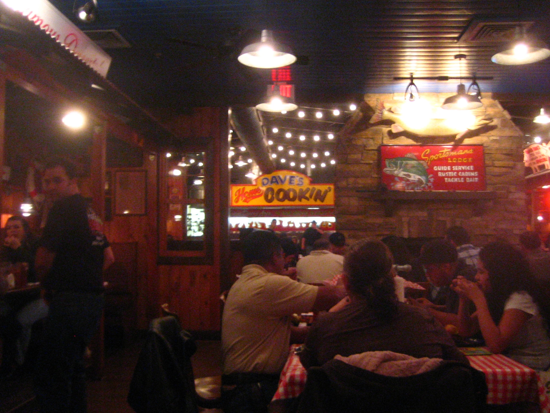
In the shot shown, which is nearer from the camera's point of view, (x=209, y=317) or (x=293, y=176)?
(x=209, y=317)

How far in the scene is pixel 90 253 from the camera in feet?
9.32

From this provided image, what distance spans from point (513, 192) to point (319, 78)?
3.30 m

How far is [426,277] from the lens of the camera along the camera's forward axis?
480cm

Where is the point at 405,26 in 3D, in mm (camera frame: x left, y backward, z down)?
(-1278, -4266, -1756)

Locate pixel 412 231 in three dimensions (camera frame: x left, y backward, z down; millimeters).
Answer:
(-1980, -6289, 356)

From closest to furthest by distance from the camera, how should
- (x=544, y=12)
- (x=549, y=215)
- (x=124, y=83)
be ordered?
(x=544, y=12) < (x=124, y=83) < (x=549, y=215)

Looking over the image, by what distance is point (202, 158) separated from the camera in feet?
20.6

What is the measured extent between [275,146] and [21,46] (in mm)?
12422

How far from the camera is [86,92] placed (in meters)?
3.81

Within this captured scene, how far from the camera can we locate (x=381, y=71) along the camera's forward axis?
550 centimetres

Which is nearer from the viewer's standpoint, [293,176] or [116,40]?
[116,40]

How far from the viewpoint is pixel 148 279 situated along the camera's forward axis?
6.18m

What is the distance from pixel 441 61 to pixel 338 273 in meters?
2.88

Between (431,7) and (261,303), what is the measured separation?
317 centimetres

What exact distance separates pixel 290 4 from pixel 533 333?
3131mm

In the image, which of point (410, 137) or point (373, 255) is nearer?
point (373, 255)

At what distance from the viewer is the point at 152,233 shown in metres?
6.23

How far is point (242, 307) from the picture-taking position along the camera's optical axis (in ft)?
7.41

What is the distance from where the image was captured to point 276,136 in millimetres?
13109

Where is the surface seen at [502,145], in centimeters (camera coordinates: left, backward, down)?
(-333, -638, -89)

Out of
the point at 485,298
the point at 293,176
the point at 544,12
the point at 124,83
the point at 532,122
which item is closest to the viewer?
the point at 485,298

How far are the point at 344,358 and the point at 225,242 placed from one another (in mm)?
4670
